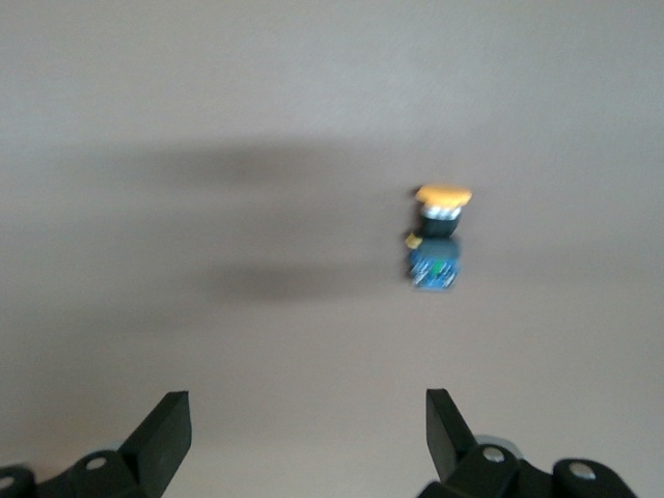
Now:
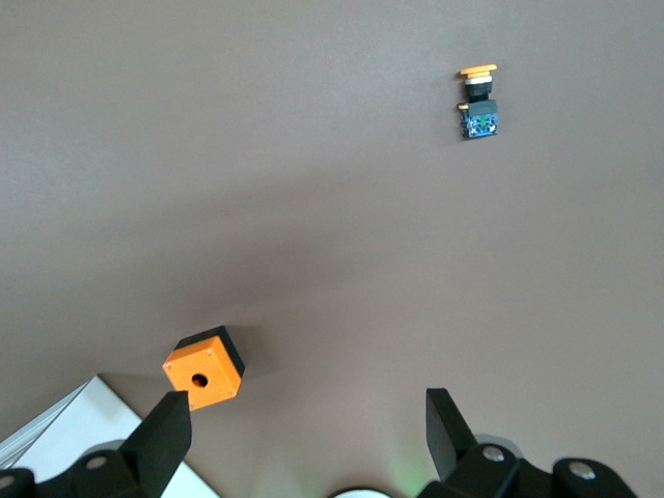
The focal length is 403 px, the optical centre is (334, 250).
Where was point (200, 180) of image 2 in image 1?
[3, 261]
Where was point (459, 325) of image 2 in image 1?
out of view
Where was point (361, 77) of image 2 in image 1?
[273, 164]
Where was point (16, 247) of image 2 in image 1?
out of view
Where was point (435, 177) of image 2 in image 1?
[358, 321]
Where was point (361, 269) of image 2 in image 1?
[236, 420]
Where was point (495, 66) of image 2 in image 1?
[469, 195]
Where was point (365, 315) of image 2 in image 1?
[233, 479]
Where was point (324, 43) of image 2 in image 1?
[223, 103]
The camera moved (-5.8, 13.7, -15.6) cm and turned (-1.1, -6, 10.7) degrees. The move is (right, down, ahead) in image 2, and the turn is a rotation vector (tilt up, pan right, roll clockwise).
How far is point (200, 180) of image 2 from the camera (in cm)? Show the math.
In image 1: (3, 261)
Lens distortion: small
With the camera's turn undone = (3, 261) rotated by (1.1, 6, -10.7) degrees = (75, 306)
Shift in y = 306 − 180 = 126 px
Pixels from centre = 306 − 250 = 56 px
Depth = (focal length × move down − pixels from centre × move ahead) ÷ shift = (403 × 13.7 − 56 × (-15.6)) ÷ 126 = (5521.1 − (-873.6)) ÷ 126 = 6394.7 ÷ 126 = 50.8 cm
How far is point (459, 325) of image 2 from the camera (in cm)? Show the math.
In image 1: out of view, so can't triangulate
Estimated depth ≈ 56.2 cm
